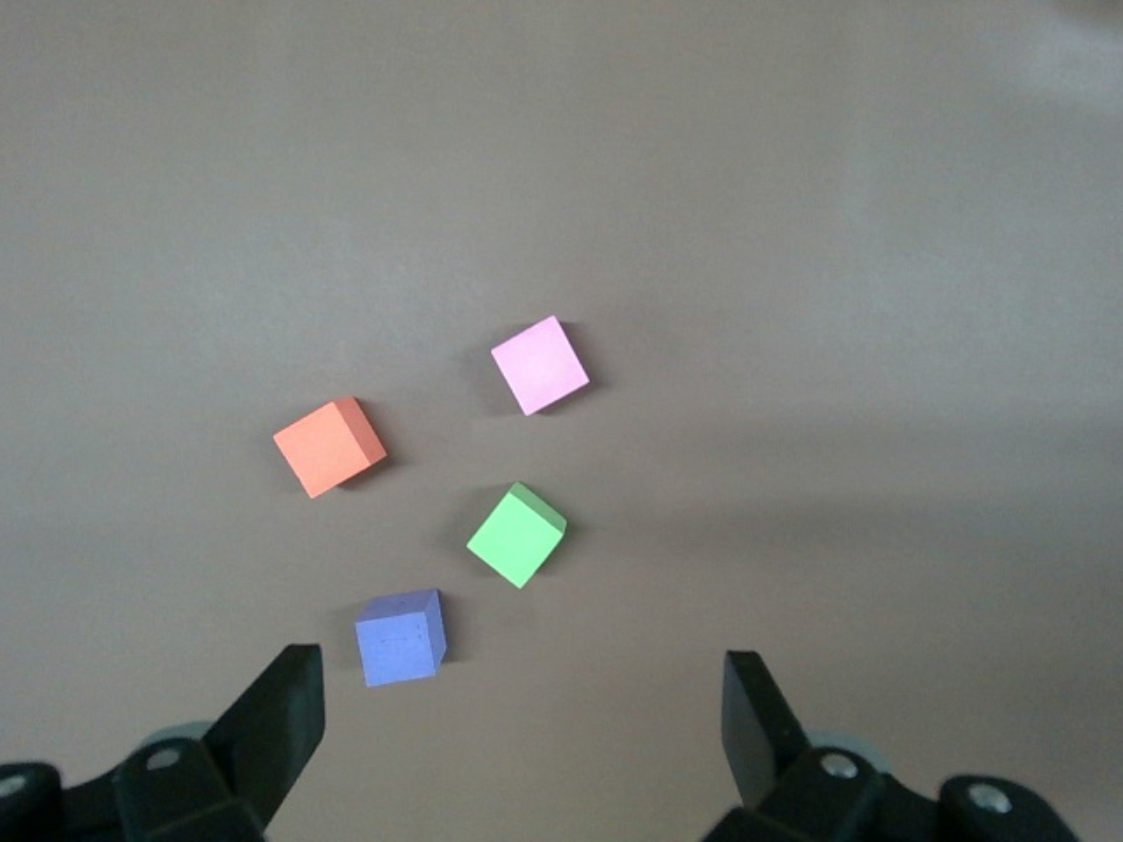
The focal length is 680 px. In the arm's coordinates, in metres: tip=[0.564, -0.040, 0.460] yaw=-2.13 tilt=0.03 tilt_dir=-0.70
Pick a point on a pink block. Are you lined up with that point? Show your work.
Pink block: pixel (539, 363)
Going straight down, the gripper lands at: (555, 464)
Error right in the image: about -0.010 m
Error up in the image: about 0.091 m
Image right, in the arm's axes = (cos(yaw), sin(yaw)) = (cos(-2.13), sin(-2.13)) = (-0.531, -0.848)
Image up, in the arm's axes = (-sin(yaw), cos(yaw)) = (0.848, -0.531)
Move = error right * image right + error up * image up = -0.010 * (-0.531, -0.848) + 0.091 * (0.848, -0.531) = (0.082, -0.040) m
New position = tip + move = (0.564, -0.040) + (0.082, -0.040) = (0.646, -0.080) m
Distance to move = sqrt(0.082^2 + (-0.040)^2) = 0.091 m
Lined up (within 0.02 m)? 0.091 >= 0.02, so no
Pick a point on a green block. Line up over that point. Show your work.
Green block: pixel (520, 534)
Going straight down, the gripper lands at: (555, 464)
Error right in the image: about -0.029 m
Error up in the image: about -0.051 m
Image right, in the arm's axes = (cos(yaw), sin(yaw)) = (cos(-2.13), sin(-2.13)) = (-0.531, -0.848)
Image up, in the arm's axes = (-sin(yaw), cos(yaw)) = (0.848, -0.531)
Move = error right * image right + error up * image up = -0.029 * (-0.531, -0.848) + (-0.051) * (0.848, -0.531) = (-0.028, 0.052) m
New position = tip + move = (0.564, -0.040) + (-0.028, 0.052) = (0.536, 0.012) m
Distance to move = sqrt((-0.028)^2 + 0.052^2) = 0.059 m
Already lined up (within 0.02 m)? 0.059 >= 0.02, so no
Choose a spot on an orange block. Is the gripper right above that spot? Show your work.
Orange block: pixel (329, 446)
Going straight down, the gripper lands at: (555, 464)
Error right in the image: about -0.188 m
Error up in the image: about 0.026 m
Image right, in the arm's axes = (cos(yaw), sin(yaw)) = (cos(-2.13), sin(-2.13)) = (-0.531, -0.848)
Image up, in the arm's axes = (-sin(yaw), cos(yaw)) = (0.848, -0.531)
Move = error right * image right + error up * image up = -0.188 * (-0.531, -0.848) + 0.026 * (0.848, -0.531) = (0.122, 0.146) m
New position = tip + move = (0.564, -0.040) + (0.122, 0.146) = (0.686, 0.106) m
Distance to move = sqrt(0.122^2 + 0.146^2) = 0.190 m
Lined up (within 0.02 m)? 0.190 >= 0.02, so no
